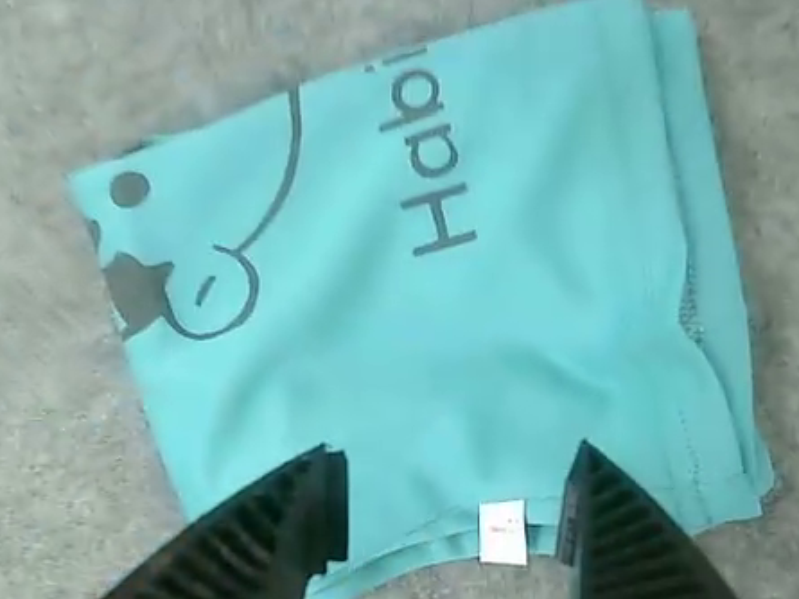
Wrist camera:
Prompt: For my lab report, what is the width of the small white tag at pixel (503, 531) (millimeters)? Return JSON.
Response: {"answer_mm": 13}

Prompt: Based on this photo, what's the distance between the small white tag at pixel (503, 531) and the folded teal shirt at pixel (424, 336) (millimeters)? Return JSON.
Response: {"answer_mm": 59}

